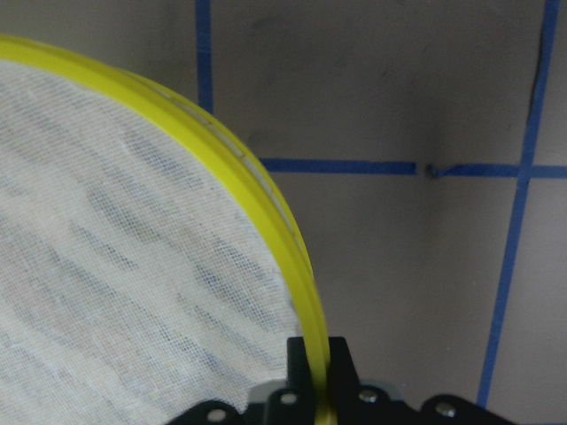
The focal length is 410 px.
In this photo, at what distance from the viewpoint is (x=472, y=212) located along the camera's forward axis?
1.040ft

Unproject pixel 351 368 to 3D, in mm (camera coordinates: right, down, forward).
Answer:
(20, 51, 132)

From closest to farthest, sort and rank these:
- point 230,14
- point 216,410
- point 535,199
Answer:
point 216,410 → point 230,14 → point 535,199

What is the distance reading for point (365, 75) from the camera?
0.942 ft

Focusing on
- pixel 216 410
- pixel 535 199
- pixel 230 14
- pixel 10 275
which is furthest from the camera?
pixel 535 199

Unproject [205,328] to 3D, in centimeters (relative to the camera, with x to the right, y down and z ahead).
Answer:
(-3.4, 4.8, 16.6)

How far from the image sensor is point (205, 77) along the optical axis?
0.927 ft

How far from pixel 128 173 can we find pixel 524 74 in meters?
0.280

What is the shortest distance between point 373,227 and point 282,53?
0.145 meters

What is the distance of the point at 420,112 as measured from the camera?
29.5 centimetres

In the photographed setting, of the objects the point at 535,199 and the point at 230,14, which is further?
the point at 535,199

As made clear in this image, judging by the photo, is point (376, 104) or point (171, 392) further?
point (376, 104)

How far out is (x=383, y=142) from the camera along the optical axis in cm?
30.0

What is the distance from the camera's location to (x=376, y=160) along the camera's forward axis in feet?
0.994

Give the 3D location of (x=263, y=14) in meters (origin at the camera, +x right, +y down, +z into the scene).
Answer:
(-0.017, -0.131, 0.274)

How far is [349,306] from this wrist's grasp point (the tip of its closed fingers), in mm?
179

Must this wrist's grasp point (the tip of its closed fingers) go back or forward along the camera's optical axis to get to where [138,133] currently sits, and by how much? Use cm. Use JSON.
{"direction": "back", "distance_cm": 1.8}

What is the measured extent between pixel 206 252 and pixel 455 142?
222 mm

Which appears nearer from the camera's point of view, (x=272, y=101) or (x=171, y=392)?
(x=171, y=392)

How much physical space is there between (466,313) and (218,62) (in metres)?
0.278

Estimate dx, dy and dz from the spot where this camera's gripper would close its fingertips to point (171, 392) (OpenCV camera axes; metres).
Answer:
(-0.060, 0.017, 0.012)

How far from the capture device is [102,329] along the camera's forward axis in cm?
16.8

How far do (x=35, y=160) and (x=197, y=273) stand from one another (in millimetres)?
73

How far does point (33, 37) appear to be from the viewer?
271mm

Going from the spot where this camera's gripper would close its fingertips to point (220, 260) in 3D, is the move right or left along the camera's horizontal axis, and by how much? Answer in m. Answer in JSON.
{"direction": "left", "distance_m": 0.037}

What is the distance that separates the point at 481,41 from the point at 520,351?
0.259 metres

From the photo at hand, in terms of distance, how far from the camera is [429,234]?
0.320 meters
